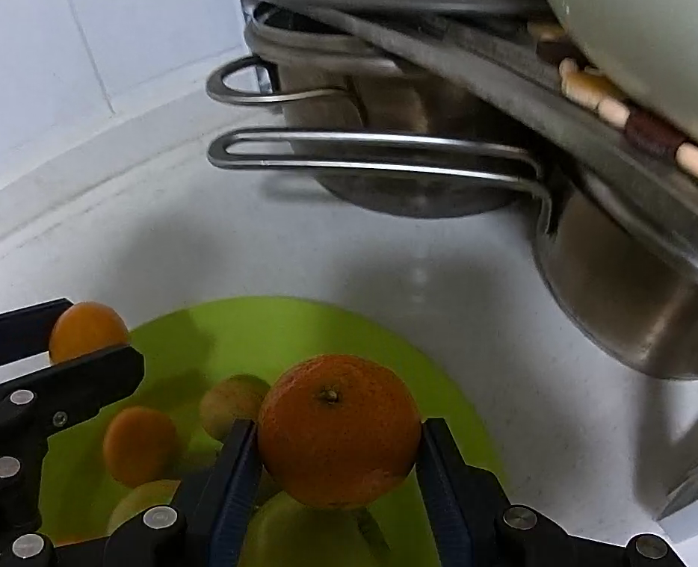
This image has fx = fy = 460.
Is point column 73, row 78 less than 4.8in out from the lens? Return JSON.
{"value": false}
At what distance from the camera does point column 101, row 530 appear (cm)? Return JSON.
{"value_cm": 15.9}
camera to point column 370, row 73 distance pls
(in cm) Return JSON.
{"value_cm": 19.2}
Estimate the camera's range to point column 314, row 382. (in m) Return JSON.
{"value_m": 0.107}
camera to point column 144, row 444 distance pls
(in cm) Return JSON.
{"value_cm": 16.2}
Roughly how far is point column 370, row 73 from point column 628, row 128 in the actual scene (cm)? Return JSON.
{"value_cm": 12.3}
